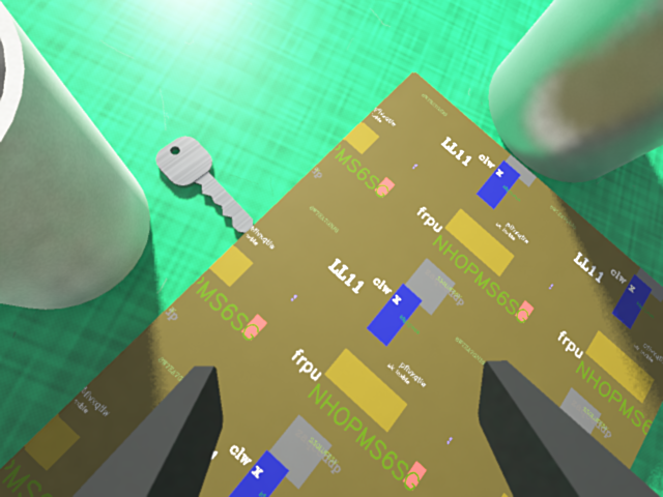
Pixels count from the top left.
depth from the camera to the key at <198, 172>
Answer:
About 0.161 meters from the camera.
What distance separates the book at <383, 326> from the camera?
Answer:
Roughly 0.145 meters.
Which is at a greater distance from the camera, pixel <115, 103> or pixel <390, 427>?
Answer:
Probably pixel <115, 103>.
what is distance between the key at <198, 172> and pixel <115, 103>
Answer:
approx 0.048 meters
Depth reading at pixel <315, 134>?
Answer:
Its depth is about 0.178 meters.
